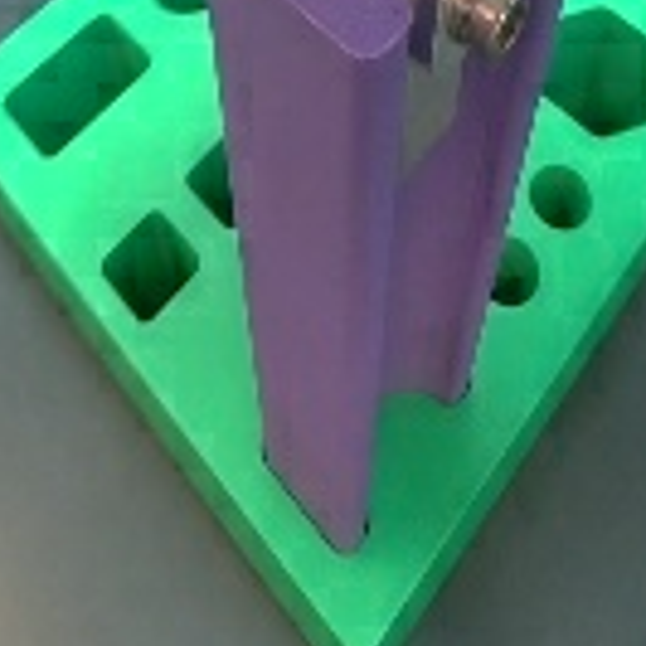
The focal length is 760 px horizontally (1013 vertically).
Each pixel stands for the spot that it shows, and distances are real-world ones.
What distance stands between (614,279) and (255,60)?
6.99 inches

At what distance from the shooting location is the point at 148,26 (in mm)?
304

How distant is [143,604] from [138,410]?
0.168 feet

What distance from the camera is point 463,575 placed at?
269 millimetres

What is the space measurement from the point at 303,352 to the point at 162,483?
136 mm

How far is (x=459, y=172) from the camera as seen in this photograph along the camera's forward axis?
173 mm

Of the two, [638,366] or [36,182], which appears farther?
[638,366]

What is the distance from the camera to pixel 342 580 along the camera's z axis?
0.725ft

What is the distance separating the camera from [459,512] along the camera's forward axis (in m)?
0.228

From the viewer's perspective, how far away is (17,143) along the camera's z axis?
283mm

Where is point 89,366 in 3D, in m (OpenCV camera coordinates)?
(-0.093, 0.013, 0.303)

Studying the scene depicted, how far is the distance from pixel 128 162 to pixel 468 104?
0.158m

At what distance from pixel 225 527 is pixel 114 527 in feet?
0.141

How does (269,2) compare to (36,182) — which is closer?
(269,2)

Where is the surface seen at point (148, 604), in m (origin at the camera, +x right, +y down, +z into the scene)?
(-0.061, 0.073, 0.268)

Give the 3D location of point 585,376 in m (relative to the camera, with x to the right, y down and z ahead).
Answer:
(0.102, 0.015, 0.297)

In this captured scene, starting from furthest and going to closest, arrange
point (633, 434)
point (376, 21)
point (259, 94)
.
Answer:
point (633, 434)
point (259, 94)
point (376, 21)

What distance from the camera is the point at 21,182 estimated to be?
0.906 feet

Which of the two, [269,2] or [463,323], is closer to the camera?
[269,2]

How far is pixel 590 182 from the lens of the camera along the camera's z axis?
0.271m

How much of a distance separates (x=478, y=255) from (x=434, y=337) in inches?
1.22

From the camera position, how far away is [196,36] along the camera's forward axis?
30.2 centimetres

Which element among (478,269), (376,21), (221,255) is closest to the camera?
(376,21)
